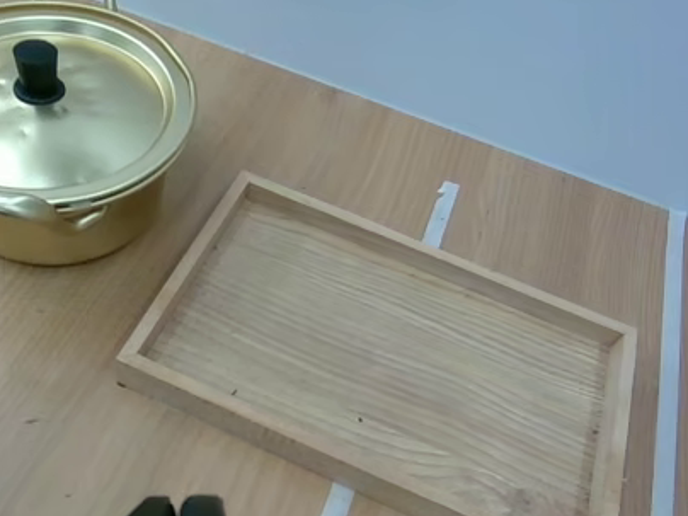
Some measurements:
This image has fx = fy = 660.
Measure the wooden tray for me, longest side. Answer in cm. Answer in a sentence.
It comes to about 26.0 centimetres.
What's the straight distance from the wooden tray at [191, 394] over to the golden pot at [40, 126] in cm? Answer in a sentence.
That's roughly 16.2 centimetres.
